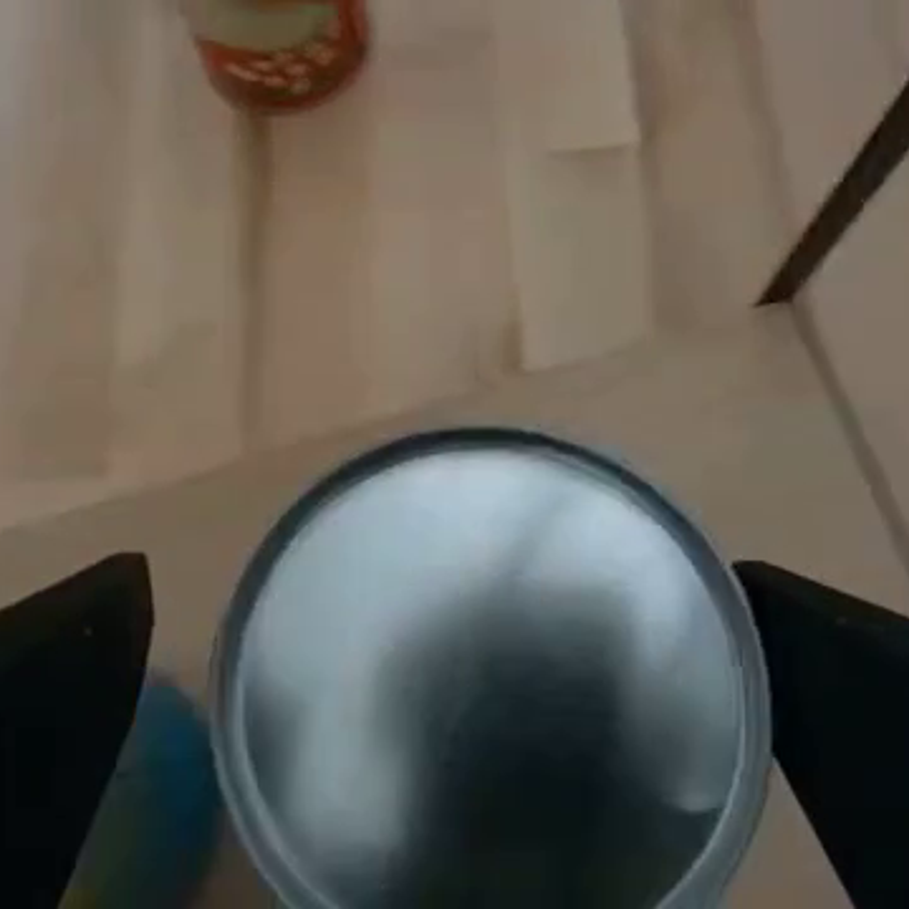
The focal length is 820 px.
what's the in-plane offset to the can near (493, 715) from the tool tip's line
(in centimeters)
Translate 0.3 cm to the right and 0.6 cm down.
